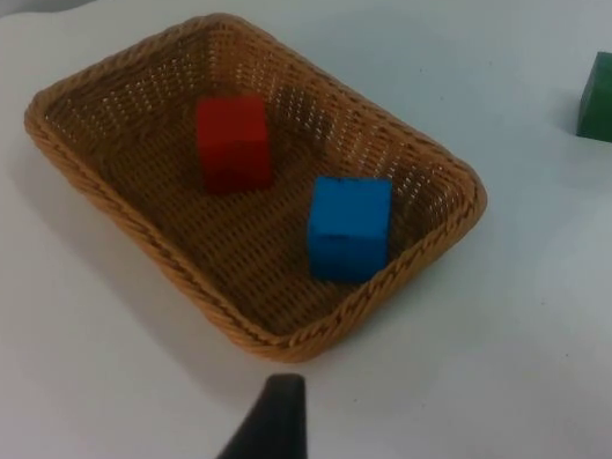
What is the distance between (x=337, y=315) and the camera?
0.39 m

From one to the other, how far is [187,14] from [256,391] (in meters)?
0.41

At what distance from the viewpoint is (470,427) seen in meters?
0.41

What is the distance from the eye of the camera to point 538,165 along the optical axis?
0.55m

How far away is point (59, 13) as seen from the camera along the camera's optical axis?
698 millimetres

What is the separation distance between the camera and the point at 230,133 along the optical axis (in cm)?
49.1

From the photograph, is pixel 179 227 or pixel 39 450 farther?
pixel 179 227

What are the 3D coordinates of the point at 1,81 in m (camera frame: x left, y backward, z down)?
(0.266, -0.631, -0.130)

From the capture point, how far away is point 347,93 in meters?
0.52

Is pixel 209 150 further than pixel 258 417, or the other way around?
pixel 209 150

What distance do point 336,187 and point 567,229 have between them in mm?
179

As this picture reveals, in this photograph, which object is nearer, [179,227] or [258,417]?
[258,417]

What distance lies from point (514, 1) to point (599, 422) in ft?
1.45

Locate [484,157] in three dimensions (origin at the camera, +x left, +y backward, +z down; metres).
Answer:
(-0.141, -0.558, -0.057)

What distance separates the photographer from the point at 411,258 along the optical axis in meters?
0.42

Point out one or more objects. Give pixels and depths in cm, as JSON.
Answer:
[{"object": "basket", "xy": [133, 231], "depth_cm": 43.3}]

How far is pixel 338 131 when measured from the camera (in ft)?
1.72

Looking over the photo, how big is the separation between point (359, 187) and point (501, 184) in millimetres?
142
